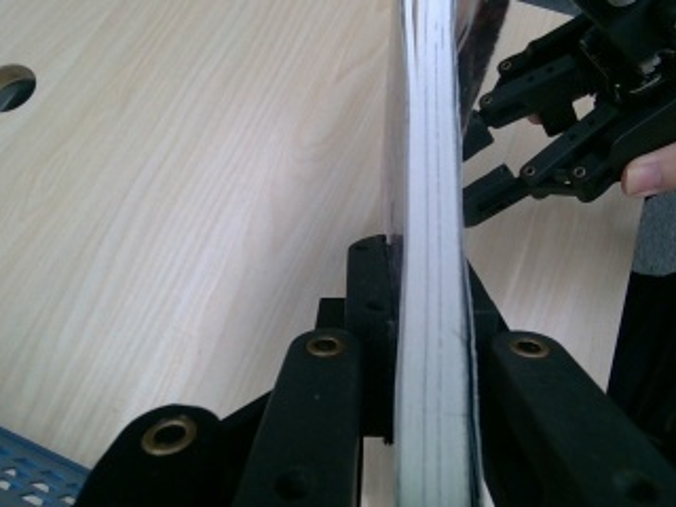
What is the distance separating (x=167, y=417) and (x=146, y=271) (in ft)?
0.955

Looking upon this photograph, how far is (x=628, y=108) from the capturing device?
0.625ft

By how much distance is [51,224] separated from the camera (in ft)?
1.150

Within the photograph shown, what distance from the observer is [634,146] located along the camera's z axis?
190 mm

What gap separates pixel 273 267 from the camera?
0.328 m

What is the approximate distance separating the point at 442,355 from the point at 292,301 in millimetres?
258

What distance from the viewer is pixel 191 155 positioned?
363 millimetres

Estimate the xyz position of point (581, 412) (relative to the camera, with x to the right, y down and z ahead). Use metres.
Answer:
(0.032, 0.021, 0.058)

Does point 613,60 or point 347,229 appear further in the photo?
point 347,229

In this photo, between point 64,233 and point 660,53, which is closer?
point 660,53

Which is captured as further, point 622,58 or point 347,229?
point 347,229

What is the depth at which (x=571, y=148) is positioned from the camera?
0.199m

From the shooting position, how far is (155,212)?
34.8 cm

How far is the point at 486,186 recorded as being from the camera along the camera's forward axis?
0.720 ft

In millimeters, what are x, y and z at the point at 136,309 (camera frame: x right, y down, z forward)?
(-139, 39, 324)

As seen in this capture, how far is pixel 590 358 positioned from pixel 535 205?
11.3cm

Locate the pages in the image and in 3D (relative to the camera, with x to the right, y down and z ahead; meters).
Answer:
(432, 212), at (0.016, -0.007, 0.077)

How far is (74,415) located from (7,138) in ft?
0.758
